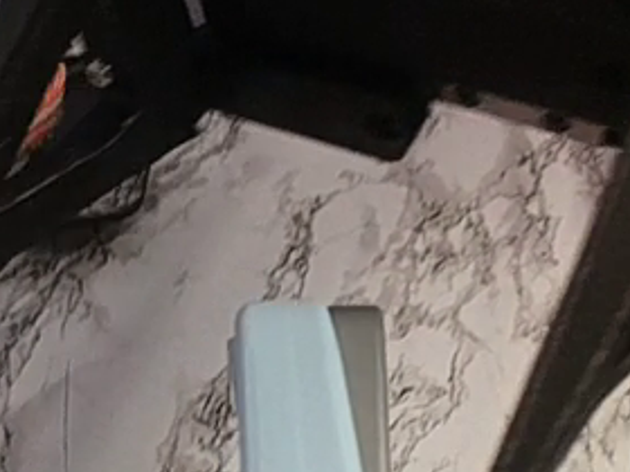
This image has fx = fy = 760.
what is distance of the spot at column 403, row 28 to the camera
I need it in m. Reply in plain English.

Relative to the camera, the spot at column 403, row 28 sits at a depth of 0.141 metres.

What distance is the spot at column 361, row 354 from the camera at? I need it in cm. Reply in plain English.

From the viewpoint of this photo, the spot at column 361, row 354 is 8.3 centimetres away.

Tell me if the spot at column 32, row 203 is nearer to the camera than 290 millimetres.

yep

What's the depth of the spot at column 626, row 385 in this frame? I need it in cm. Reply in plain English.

In camera coordinates, the spot at column 626, row 385 has a depth of 38.6 centimetres.

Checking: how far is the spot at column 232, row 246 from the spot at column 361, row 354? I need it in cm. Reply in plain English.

Between the spot at column 232, row 246 and the spot at column 361, row 354, the distance is 37.1 centimetres.

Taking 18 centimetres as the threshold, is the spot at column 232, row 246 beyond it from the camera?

yep

